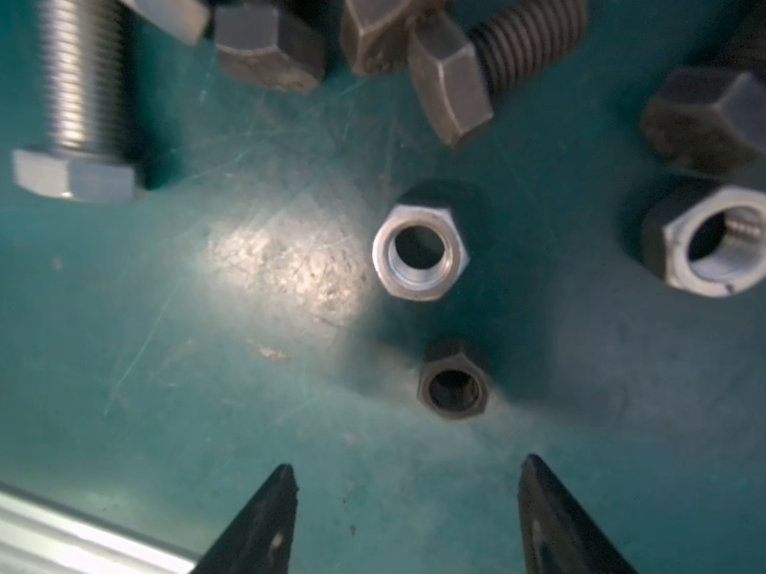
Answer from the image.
how far should the hand go to the side and up or down to be in front of the silver nut at 420,250
A rough figure will do. Answer in a sentence.
Getting the TCP in line with the silver nut at 420,250 takes 7 mm to the right and 55 mm up.

What direction, left or right, puts the gripper in line with the black nut at 453,386? Answer in a sentence.
Aligning the TCP with the black nut at 453,386 requires a shift to the right.

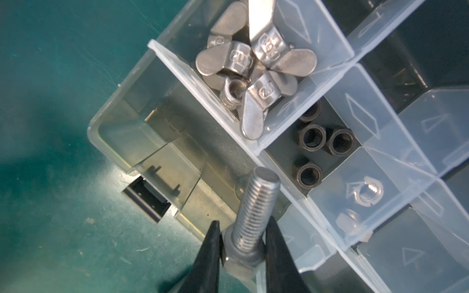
how far should the hand go to the side and up or down to be in front of the silver hex bolt at 254,215
A rough figure will do. Answer in a sentence.
Getting the TCP in line with the silver hex bolt at 254,215 takes 9 mm to the right and 25 mm up.

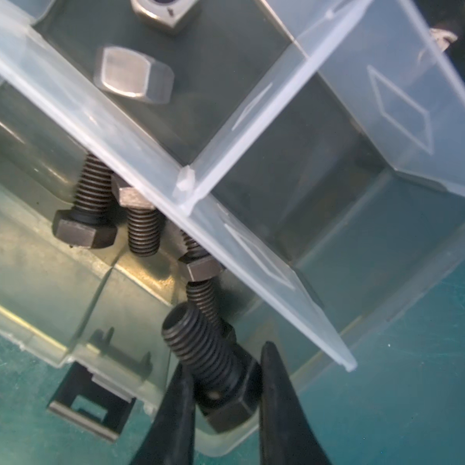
how far should the hand go to the side and up or down to be in front of the black latch at 90,406
A rough figure will do. Answer in a sentence.
Getting the TCP in line with the black latch at 90,406 takes 42 mm to the left and 3 mm down.

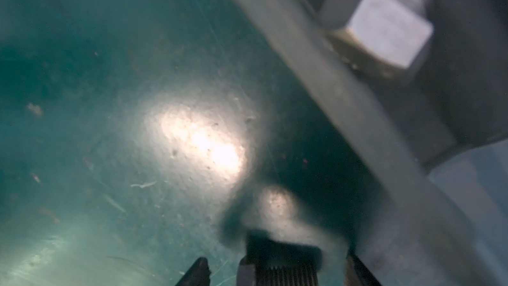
how far should the hand go to the side and up or down to be in front of the silver hex bolt at 380,33
A rough figure will do. Answer in a sentence.
Getting the TCP in line with the silver hex bolt at 380,33 takes 21 mm to the right and 88 mm up.

